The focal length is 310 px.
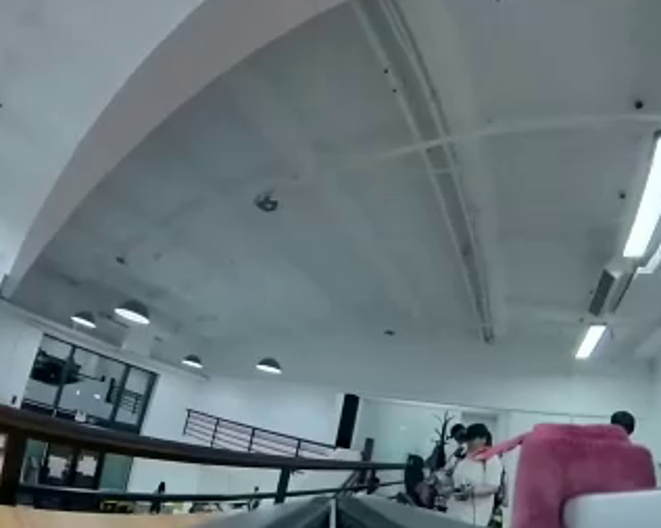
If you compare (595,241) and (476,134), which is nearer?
(476,134)

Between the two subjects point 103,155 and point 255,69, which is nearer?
point 103,155

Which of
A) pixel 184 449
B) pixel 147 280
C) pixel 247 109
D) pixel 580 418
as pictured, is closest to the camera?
pixel 184 449

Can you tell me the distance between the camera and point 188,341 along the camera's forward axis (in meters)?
6.655

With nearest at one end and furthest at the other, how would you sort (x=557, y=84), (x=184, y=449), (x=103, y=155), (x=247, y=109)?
1. (x=184, y=449)
2. (x=103, y=155)
3. (x=557, y=84)
4. (x=247, y=109)

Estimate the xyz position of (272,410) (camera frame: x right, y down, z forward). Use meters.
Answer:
(-1.220, 2.975, 5.920)

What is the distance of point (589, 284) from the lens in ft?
10.789

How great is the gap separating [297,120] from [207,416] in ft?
19.631

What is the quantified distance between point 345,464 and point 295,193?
263.0cm

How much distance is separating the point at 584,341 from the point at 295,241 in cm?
384.0

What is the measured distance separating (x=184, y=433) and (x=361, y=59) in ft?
22.675

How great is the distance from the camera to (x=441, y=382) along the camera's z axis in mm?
4970

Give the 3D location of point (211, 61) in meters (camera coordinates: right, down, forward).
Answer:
(-0.374, -0.675, 0.953)

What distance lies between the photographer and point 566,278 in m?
3.334

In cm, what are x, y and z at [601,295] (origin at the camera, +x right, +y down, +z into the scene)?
(258.9, 16.9, 249.4)

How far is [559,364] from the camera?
423.4 cm

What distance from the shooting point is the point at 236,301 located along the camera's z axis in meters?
5.641

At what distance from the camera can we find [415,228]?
3.430m

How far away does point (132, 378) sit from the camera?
5.701 meters

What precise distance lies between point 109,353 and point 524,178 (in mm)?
7424

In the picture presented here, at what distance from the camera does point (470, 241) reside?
3121 mm

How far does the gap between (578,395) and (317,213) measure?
15.286 feet
